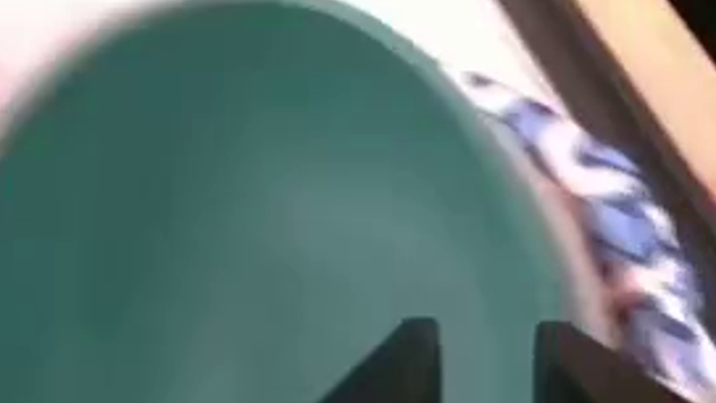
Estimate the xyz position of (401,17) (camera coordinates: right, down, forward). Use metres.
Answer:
(0.016, -0.066, 0.311)

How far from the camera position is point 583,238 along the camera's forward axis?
0.216 meters

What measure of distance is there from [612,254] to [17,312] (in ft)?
0.462

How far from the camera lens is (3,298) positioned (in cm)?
19.4

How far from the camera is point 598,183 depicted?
0.709ft

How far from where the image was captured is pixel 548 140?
224mm

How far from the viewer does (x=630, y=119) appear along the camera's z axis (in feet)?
0.876

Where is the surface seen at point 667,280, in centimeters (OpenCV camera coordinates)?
(7.5, 1.9, 20.4)

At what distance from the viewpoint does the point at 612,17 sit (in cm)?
28.5

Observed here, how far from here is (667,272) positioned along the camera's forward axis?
0.205 metres

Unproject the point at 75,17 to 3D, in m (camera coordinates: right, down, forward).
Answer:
(-0.124, -0.081, 0.384)

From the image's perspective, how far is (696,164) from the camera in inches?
10.41

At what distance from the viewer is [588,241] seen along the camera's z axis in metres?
0.215
